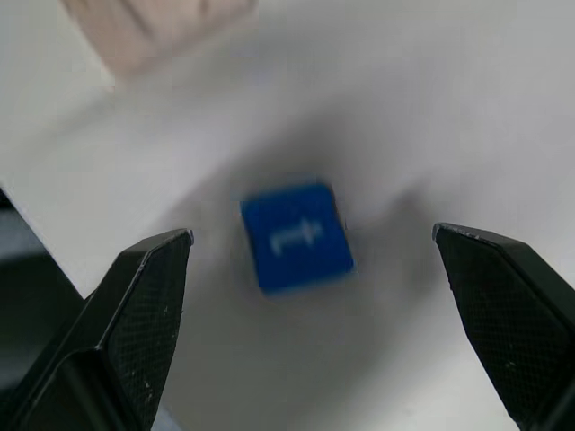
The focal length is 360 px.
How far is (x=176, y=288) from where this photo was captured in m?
0.088

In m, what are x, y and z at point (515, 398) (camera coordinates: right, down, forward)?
(0.046, 0.036, 0.069)

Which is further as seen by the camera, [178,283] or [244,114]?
[244,114]

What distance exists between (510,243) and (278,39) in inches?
4.74

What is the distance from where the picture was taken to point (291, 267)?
118mm

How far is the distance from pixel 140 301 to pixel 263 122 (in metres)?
0.095

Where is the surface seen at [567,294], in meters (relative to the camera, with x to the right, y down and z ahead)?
(0.051, 0.014, 0.063)

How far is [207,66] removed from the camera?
0.145 meters

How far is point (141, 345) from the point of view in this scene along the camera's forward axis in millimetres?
67

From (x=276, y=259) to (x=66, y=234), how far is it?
81 mm

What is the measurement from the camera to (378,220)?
0.136 m

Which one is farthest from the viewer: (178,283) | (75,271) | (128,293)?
(75,271)

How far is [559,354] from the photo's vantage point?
0.059 metres

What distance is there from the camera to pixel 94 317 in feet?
0.197

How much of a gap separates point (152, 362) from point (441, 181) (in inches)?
4.86

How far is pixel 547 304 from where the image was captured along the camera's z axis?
2.40 inches

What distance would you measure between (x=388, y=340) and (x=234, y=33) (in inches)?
5.27

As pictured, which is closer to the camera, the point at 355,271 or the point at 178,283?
the point at 178,283

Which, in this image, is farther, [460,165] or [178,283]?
[460,165]

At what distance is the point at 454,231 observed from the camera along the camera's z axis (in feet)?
0.304

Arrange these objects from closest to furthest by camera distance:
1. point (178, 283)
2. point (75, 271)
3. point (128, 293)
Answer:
point (128, 293) → point (178, 283) → point (75, 271)

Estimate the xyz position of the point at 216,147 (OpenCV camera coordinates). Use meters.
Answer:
(-0.026, -0.027, 0.140)
